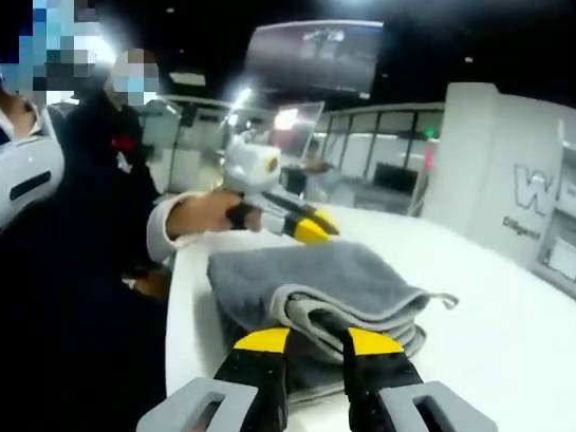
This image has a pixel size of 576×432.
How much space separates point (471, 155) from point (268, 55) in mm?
2766

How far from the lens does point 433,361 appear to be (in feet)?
0.526

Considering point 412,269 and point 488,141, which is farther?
point 488,141

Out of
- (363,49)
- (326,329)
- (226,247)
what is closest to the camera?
(326,329)

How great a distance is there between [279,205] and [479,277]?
1.764 feet

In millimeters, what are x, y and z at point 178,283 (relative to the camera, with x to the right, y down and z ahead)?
(-131, 77, 231)

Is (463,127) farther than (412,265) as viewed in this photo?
Yes

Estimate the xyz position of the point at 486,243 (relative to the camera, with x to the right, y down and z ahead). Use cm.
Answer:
(243.8, 31.5, 194.1)

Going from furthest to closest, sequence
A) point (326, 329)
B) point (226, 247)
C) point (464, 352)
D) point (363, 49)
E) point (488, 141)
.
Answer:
point (488, 141) > point (363, 49) > point (226, 247) > point (464, 352) > point (326, 329)

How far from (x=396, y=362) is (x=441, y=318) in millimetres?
260

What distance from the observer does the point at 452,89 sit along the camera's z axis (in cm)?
212.6

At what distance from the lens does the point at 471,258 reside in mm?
561

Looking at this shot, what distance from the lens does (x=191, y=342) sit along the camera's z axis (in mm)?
157

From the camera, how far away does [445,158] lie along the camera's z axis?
2387mm

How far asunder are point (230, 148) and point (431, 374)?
367 mm

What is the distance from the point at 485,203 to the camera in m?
1.971

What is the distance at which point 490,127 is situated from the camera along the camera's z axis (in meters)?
1.799

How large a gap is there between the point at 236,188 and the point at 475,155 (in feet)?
10.159

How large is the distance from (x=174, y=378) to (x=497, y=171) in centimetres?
320.6

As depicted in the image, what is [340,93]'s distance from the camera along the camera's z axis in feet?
2.244

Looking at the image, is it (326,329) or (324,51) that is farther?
(324,51)

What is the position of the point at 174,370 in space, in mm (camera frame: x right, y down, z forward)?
(-90, 114, 124)

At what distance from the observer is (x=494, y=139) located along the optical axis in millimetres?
1796
